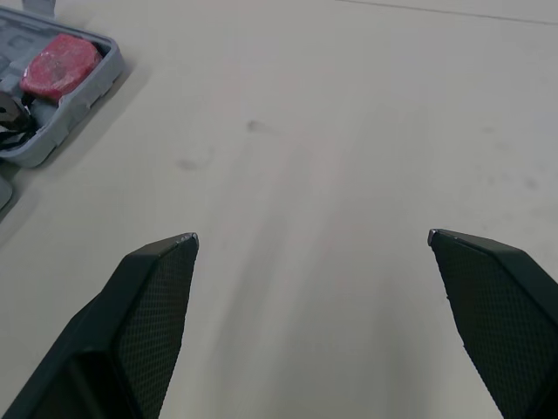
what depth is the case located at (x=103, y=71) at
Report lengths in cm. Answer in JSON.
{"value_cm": 25.5}
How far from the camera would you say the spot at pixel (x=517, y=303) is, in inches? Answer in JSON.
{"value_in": 2.5}
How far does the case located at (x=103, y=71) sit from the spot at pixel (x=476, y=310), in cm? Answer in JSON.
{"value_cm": 28.1}
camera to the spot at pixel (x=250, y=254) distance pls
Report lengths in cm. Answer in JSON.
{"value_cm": 19.0}
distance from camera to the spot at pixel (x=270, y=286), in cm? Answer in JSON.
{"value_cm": 17.9}
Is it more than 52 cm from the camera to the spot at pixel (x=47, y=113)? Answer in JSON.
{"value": false}
